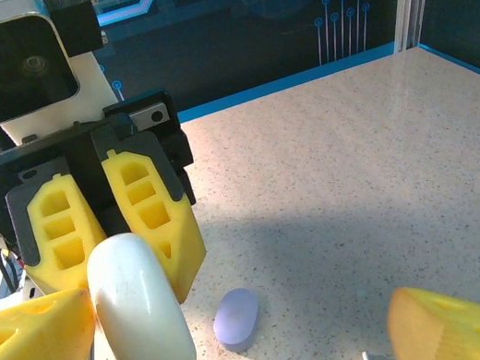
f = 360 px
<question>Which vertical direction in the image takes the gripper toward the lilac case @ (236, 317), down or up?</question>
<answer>down</answer>
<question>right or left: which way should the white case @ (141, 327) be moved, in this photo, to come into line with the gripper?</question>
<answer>right</answer>
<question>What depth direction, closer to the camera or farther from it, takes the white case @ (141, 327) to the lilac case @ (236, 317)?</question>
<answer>farther</answer>
